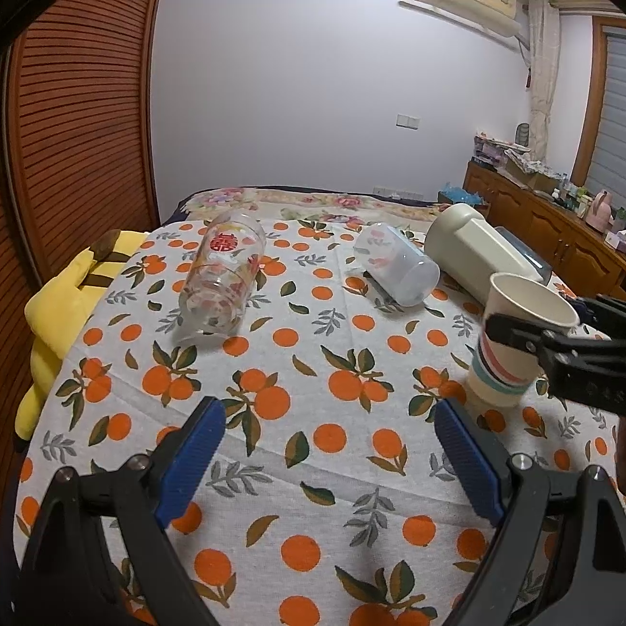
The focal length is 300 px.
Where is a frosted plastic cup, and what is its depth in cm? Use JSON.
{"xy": [397, 270], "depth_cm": 27.0}
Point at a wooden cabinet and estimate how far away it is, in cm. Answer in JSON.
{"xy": [551, 231], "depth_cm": 128.6}
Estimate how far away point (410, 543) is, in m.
0.13
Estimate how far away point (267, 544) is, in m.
0.12
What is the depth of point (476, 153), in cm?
192.4
